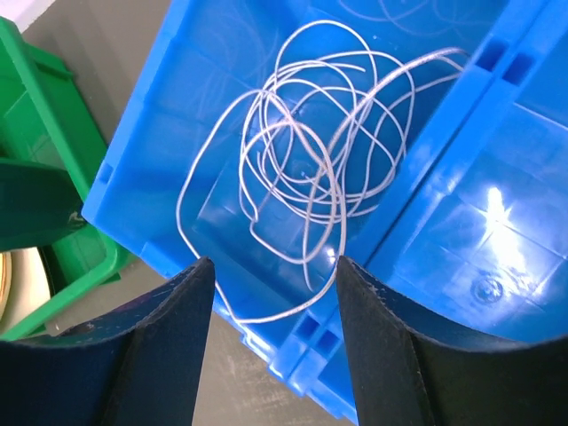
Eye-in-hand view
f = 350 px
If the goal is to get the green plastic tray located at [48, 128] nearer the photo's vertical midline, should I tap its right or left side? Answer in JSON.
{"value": "left"}

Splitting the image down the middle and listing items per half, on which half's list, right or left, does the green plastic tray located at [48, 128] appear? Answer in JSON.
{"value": "left"}

